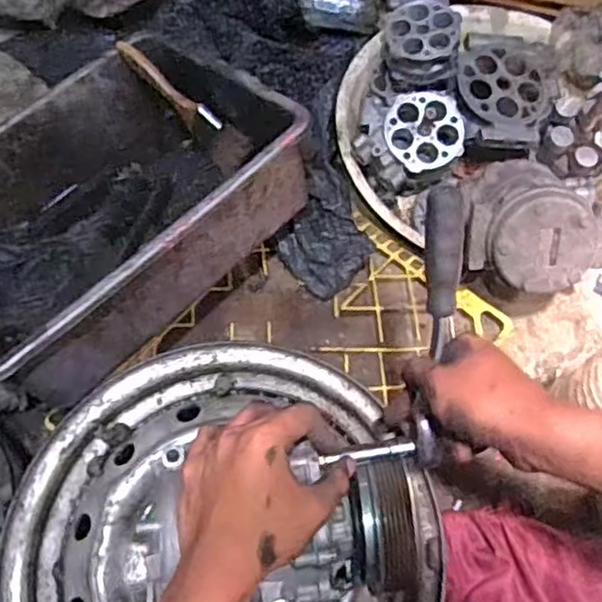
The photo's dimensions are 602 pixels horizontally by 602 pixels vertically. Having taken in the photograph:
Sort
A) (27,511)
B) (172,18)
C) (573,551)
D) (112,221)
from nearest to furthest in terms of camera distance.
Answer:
(27,511), (573,551), (112,221), (172,18)

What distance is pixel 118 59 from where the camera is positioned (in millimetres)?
800

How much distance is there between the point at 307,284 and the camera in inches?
31.77

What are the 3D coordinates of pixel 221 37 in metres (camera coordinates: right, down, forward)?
(-0.105, -0.348, 0.900)

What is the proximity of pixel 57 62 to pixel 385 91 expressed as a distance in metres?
0.445

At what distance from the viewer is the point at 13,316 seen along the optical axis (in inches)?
30.13

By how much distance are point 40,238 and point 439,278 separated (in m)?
0.532

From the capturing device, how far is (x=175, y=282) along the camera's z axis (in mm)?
680

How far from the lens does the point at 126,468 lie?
603 mm

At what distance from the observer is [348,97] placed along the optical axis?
0.842m

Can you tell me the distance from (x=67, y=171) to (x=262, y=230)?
10.61 inches

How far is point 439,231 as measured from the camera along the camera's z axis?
1.480 feet

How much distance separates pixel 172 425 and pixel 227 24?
545mm

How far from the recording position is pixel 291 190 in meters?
0.721

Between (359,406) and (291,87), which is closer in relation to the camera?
(359,406)

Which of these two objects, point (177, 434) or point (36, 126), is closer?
point (177, 434)

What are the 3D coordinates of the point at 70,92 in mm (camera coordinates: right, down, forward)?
(-262, -239, 791)

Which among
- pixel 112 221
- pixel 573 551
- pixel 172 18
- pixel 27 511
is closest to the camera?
pixel 27 511

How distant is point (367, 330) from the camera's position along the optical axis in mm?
788

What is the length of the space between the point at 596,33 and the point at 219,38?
1.598 feet

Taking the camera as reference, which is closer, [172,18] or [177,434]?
[177,434]

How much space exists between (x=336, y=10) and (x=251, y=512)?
0.690 m

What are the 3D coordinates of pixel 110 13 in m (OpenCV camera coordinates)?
(-0.243, -0.368, 0.880)
